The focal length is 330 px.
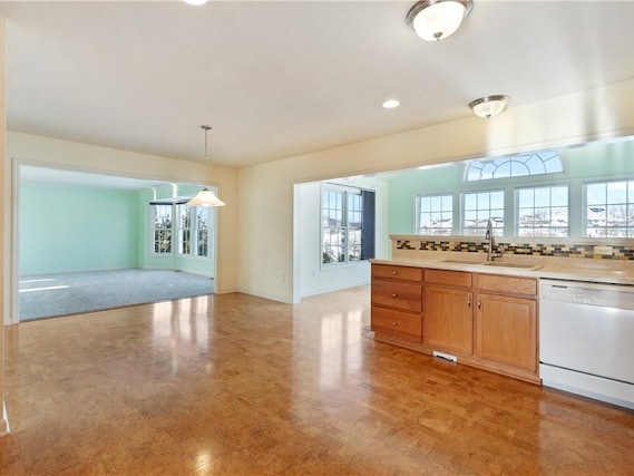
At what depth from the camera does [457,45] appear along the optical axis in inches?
88.7

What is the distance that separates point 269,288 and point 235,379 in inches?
132

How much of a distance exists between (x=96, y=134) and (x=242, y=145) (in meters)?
1.90

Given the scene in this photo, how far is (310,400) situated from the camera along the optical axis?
8.06 ft

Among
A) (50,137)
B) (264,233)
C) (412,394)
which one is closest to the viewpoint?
(412,394)

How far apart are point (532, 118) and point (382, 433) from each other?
3.08 metres

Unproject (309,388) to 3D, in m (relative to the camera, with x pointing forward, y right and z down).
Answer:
(2.65, -0.07, 1.21)

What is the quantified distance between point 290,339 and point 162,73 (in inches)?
116

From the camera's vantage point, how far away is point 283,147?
16.4 feet

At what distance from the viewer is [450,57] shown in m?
2.41

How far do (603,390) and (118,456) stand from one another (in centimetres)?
330

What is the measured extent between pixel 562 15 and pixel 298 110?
2.18 meters

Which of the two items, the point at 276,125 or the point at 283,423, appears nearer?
the point at 283,423

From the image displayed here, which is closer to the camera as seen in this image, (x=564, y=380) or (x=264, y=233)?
(x=564, y=380)

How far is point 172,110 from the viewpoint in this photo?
340 cm

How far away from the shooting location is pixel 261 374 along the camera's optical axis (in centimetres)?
290

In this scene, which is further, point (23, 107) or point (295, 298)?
point (295, 298)

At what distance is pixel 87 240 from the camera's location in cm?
959

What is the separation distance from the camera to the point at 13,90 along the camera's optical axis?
9.50 feet

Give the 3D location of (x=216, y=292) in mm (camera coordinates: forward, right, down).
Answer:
(6389, -1973, 1068)

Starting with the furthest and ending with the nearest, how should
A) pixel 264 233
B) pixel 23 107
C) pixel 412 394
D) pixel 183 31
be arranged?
pixel 264 233, pixel 23 107, pixel 412 394, pixel 183 31

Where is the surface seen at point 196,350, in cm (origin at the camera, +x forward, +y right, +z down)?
(342, -127, 118)

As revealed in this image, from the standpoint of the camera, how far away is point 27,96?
3.02 meters
